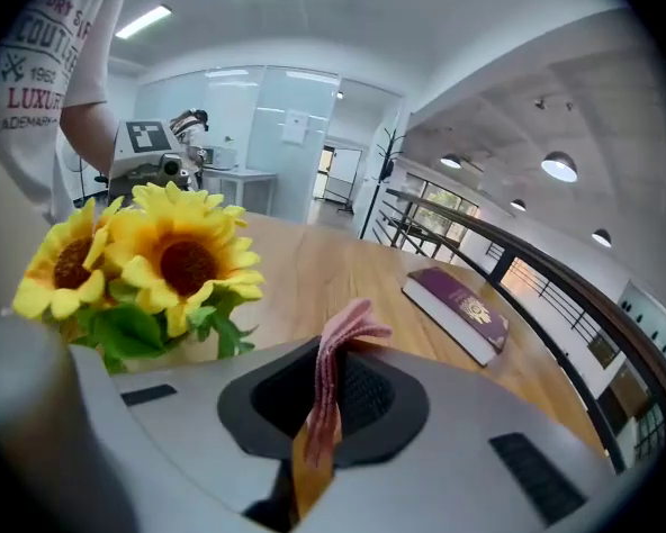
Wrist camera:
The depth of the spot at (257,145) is 2.013 m.
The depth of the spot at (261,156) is 2.097 m.
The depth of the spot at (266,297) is 0.253 m.
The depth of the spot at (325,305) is 0.272 m.
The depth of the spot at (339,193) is 4.564 m.
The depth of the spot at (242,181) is 1.415 m.
